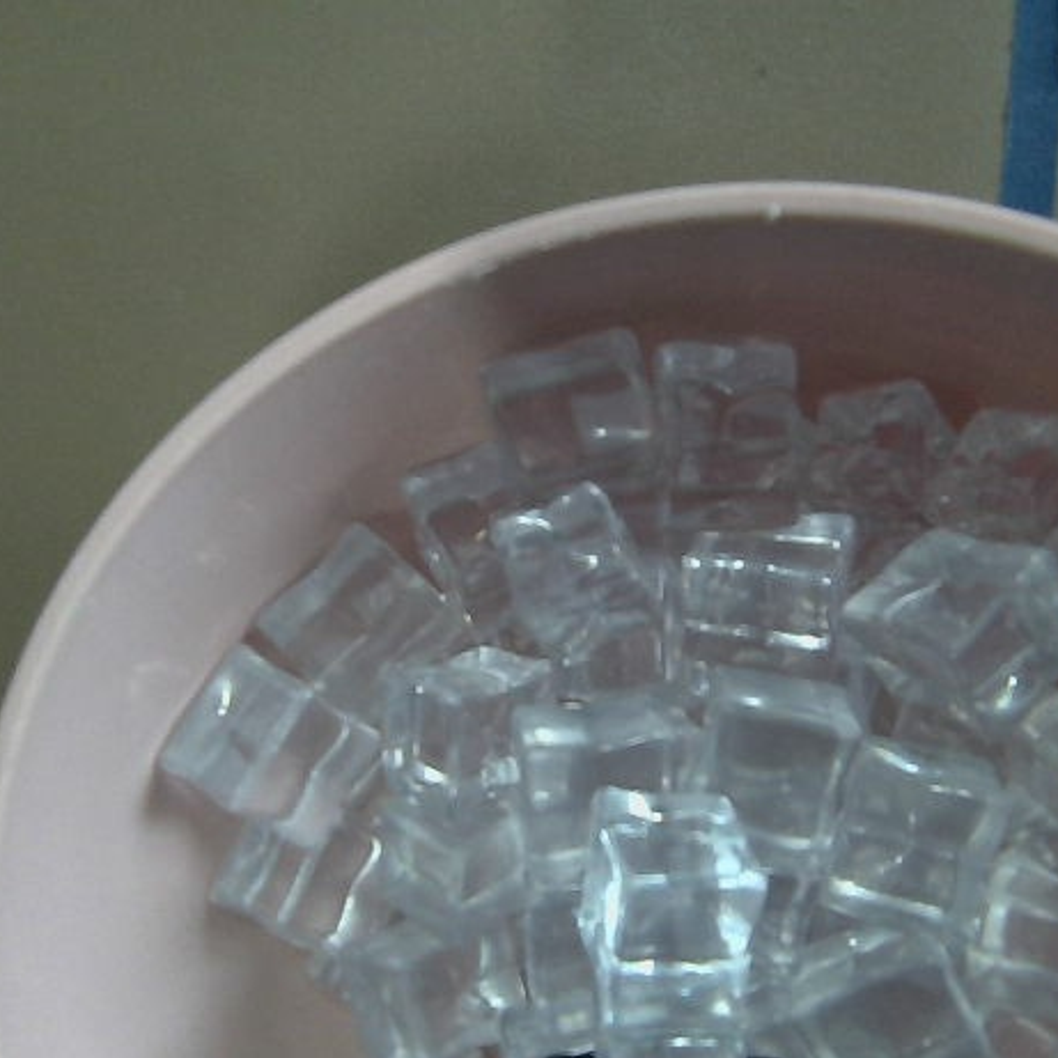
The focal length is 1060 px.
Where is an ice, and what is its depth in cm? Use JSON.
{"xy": [1017, 471], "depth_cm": 15.6}
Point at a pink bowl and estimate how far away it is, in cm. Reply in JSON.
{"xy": [115, 992], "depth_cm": 15.9}
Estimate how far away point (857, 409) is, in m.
0.166
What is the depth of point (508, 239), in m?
0.115
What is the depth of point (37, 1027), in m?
0.144
